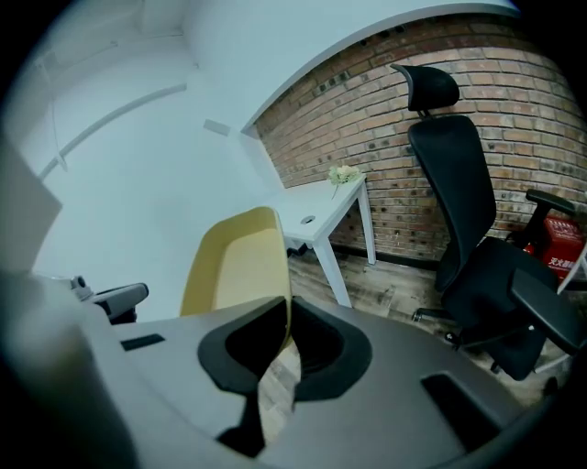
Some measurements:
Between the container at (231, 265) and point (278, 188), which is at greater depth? point (278, 188)
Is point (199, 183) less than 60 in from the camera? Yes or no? Yes
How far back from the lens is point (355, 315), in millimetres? 71
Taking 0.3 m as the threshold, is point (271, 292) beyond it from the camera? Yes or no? No
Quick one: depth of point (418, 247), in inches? 30.5
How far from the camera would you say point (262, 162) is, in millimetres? 1180
